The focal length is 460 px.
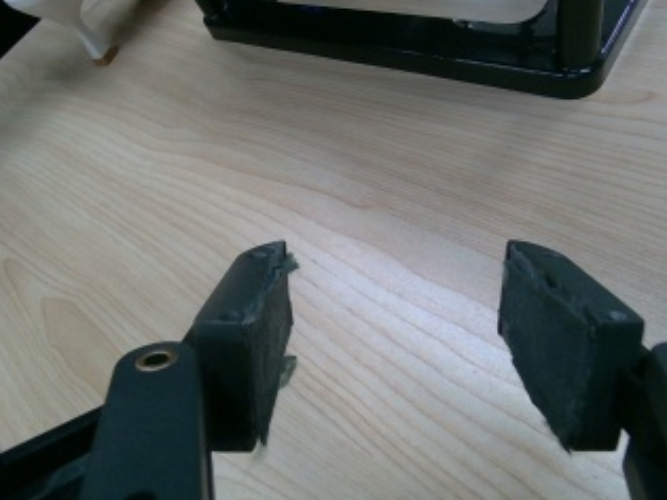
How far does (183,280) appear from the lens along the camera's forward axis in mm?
235

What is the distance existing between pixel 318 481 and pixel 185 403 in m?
0.12

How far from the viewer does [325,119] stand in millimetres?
251

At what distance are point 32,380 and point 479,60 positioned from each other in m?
0.27

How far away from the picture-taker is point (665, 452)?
5.8cm

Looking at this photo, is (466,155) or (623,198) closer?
(623,198)

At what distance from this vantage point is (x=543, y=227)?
17.4cm

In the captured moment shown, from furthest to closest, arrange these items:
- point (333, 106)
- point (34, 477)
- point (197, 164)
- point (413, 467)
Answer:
point (197, 164) > point (333, 106) > point (413, 467) > point (34, 477)

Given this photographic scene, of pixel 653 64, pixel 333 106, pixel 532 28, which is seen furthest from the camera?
pixel 333 106

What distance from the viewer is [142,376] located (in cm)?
6.5

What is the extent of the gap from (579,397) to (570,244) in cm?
11.2

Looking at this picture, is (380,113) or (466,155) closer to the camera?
(466,155)

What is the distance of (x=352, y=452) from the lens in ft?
0.54

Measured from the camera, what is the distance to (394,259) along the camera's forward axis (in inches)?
7.63

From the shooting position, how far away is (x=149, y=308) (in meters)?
0.23

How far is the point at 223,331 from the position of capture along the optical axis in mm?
71

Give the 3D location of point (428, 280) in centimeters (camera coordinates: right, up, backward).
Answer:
(3.8, -1.2, -18.3)

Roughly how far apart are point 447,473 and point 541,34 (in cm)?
19.1

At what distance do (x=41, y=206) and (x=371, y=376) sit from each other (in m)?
0.27

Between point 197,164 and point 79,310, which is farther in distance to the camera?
point 197,164

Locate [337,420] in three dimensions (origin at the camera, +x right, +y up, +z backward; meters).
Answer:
(0.002, -0.063, -0.171)

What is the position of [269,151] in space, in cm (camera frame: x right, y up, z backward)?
(-3.5, 5.4, -25.7)

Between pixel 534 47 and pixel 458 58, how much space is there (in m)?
0.04
